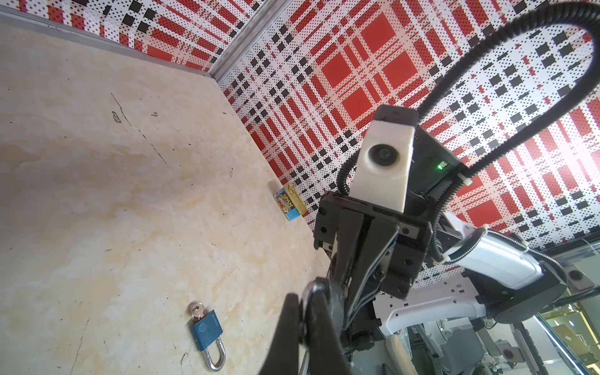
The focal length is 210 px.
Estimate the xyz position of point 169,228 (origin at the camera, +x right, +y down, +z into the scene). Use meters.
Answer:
(-0.220, 0.065, 0.344)

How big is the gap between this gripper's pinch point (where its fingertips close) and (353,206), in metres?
0.11

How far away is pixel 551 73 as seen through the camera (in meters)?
0.51

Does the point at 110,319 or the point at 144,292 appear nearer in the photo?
the point at 110,319

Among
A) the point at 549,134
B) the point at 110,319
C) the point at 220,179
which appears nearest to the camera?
the point at 110,319

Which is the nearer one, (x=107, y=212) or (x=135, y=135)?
(x=107, y=212)

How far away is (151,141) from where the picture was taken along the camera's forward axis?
39.5 cm

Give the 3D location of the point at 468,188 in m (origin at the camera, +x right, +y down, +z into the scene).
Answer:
(0.490, 0.009, 0.630)

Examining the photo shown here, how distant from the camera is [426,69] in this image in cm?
58.3

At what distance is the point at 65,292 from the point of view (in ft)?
0.74

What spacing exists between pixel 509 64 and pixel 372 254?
0.69m

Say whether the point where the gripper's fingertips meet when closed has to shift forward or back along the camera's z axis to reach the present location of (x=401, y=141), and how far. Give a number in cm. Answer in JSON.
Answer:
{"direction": "forward", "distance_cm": 4.7}

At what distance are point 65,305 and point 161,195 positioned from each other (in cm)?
17.2

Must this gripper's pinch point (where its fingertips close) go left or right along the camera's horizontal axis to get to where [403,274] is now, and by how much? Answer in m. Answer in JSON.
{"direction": "right", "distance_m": 0.090}

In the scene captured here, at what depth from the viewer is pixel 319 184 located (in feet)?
2.49

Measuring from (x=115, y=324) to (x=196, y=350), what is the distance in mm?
106

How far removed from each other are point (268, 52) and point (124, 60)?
39.5 cm

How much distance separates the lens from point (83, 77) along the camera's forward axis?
349 mm

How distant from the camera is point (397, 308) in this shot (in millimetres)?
426

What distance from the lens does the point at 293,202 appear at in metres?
0.63

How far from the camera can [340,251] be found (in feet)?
0.52

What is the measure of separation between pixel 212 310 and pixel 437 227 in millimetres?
354

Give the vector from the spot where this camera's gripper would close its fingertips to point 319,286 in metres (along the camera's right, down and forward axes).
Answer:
(0.008, -0.007, 0.005)

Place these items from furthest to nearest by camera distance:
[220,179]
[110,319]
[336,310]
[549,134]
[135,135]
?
[549,134] → [220,179] → [135,135] → [110,319] → [336,310]

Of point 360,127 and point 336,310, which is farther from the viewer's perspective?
point 360,127

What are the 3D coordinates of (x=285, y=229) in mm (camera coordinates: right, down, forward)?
(-54, 119, 611)

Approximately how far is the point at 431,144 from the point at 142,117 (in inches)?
19.07
